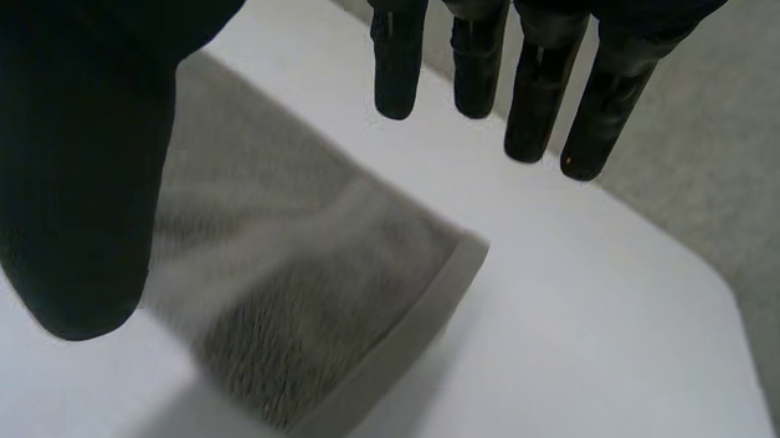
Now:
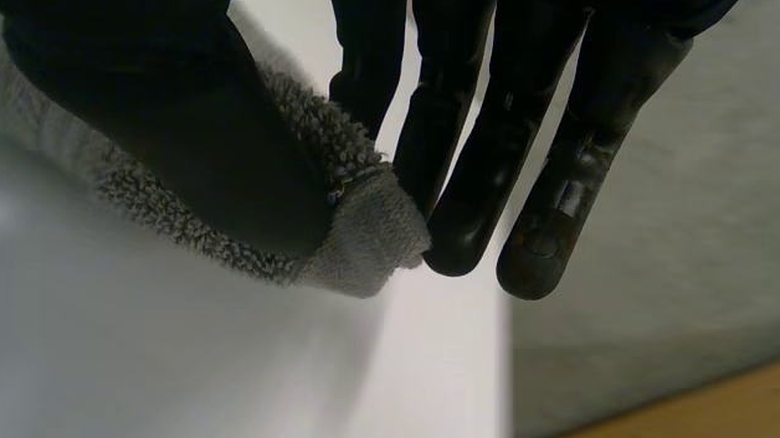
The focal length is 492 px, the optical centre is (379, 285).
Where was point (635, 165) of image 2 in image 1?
out of view
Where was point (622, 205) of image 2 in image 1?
out of view
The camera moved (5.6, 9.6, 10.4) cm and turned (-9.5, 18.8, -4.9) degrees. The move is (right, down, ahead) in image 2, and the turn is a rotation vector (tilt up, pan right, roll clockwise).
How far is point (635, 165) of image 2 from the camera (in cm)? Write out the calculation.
Same point in image 1: out of view, so can't triangulate
Depth by eye ~ 58.6 cm
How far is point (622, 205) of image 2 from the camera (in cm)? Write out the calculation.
Same point in image 1: out of view, so can't triangulate
Depth by eye ~ 62.0 cm
